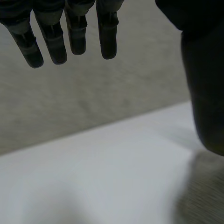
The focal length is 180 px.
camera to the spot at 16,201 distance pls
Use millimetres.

approx. 389 millimetres

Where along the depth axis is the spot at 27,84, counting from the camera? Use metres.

approx. 0.603 metres

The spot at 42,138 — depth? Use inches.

approx. 25.6 inches

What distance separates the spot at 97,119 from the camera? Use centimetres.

approx. 74.7 centimetres

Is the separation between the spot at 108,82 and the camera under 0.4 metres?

no

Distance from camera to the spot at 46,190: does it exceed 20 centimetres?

yes

